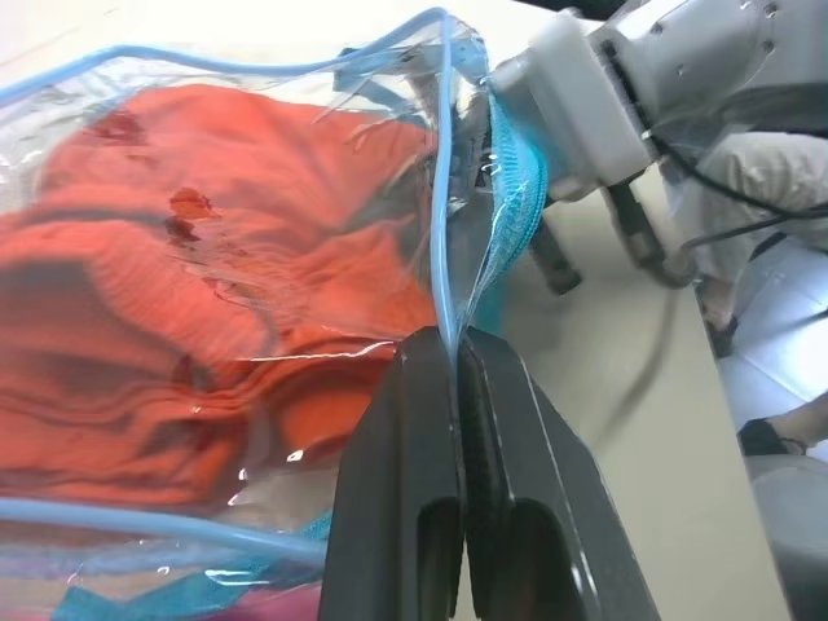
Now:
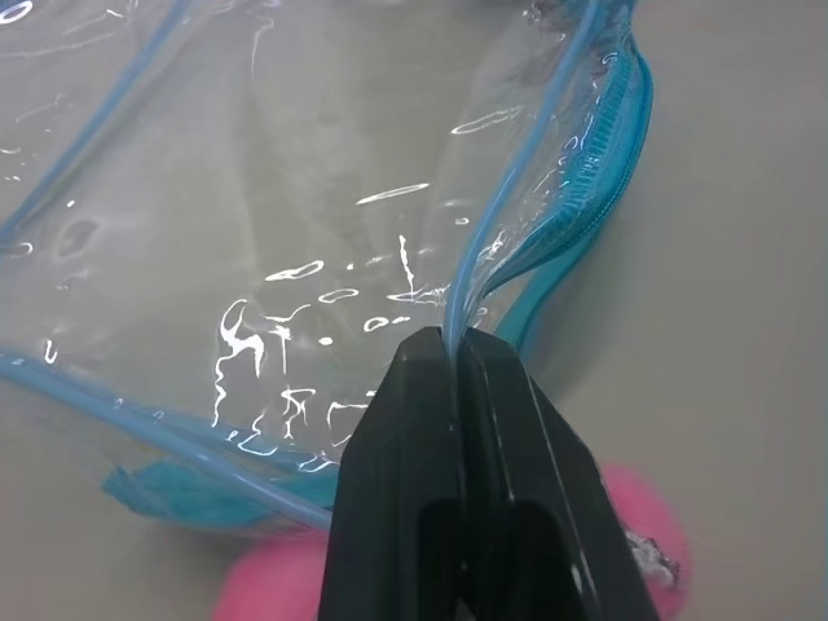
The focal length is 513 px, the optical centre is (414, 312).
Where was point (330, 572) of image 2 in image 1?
on the gripper
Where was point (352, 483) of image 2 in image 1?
on the gripper
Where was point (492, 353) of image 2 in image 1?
on the gripper
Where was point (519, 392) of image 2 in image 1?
on the gripper
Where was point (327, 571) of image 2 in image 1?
on the gripper
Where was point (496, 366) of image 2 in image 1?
on the gripper
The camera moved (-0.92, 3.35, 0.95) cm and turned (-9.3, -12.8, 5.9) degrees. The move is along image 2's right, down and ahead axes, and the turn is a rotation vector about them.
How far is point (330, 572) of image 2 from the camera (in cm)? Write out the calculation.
Same point in image 1: it moves with the camera, so can't triangulate
Depth by eye ≈ 5.6 cm
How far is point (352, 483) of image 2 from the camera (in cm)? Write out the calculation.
Same point in image 1: it moves with the camera, so can't triangulate
Depth by eye ≈ 6.2 cm
